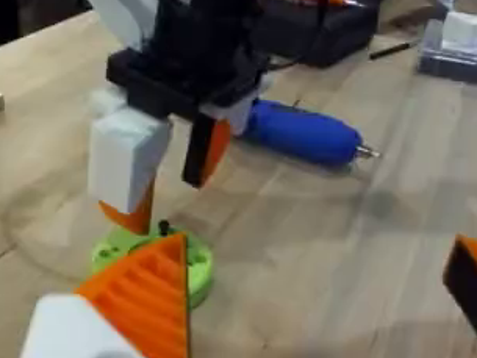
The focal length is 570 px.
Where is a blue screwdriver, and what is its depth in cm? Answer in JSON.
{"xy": [305, 135], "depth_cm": 55.6}
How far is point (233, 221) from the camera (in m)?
0.489
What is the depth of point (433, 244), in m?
0.478
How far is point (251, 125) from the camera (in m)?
0.586
